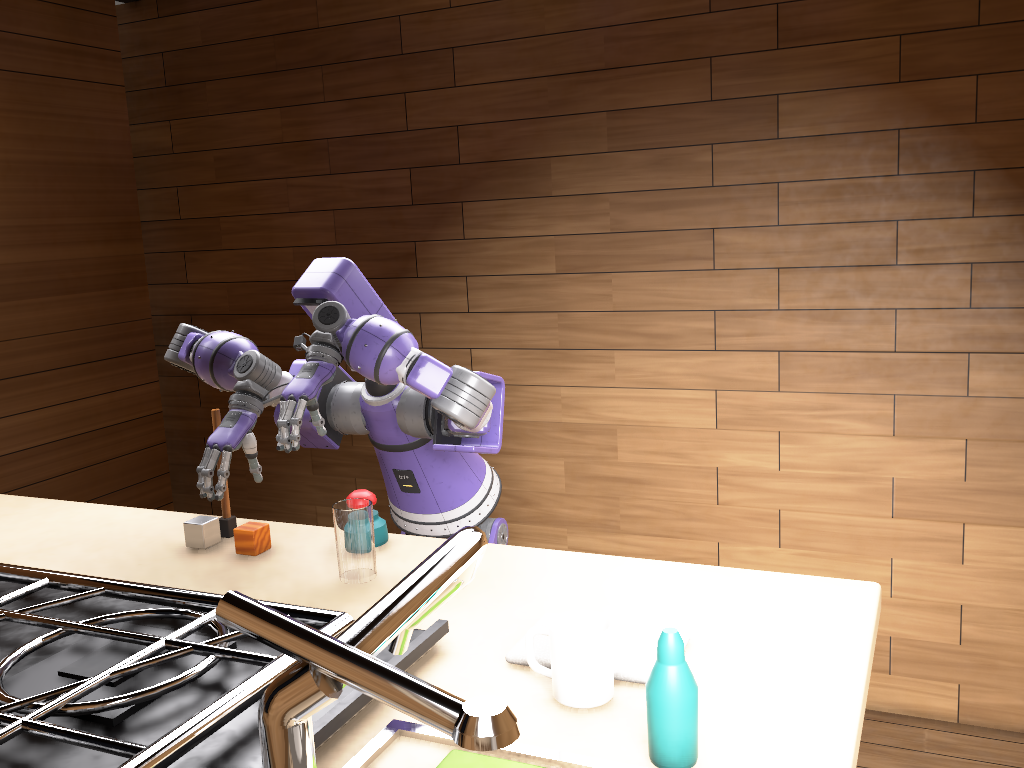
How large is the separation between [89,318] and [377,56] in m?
1.351

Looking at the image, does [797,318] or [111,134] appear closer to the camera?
[797,318]

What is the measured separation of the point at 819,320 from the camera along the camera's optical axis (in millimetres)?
2723

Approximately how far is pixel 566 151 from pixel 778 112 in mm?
636

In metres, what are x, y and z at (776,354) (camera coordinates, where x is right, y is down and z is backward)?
(0.770, -0.086, -2.789)

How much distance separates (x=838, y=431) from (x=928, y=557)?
0.431 metres

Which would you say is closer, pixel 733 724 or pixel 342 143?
pixel 733 724

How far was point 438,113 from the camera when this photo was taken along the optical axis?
3090 millimetres

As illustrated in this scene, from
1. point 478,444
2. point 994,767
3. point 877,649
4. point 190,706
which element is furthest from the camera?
point 877,649

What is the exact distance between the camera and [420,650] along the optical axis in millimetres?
1282

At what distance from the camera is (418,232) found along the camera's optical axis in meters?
3.196

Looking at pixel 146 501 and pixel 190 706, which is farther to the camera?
pixel 146 501

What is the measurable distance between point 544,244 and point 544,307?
0.654ft

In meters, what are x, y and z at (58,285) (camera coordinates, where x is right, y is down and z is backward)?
(-1.526, -0.331, -3.225)

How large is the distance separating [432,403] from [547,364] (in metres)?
1.394

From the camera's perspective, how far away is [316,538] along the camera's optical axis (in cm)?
185.1

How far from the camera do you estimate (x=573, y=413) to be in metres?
3.083

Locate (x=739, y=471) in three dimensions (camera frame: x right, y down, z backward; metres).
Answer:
(0.687, 0.264, -2.895)

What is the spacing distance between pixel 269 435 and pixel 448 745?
265.6 centimetres

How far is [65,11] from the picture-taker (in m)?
3.225

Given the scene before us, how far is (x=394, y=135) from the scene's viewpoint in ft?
10.395

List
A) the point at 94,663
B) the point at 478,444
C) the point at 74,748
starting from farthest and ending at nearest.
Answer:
the point at 478,444 > the point at 94,663 > the point at 74,748

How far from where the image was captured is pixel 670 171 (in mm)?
2820
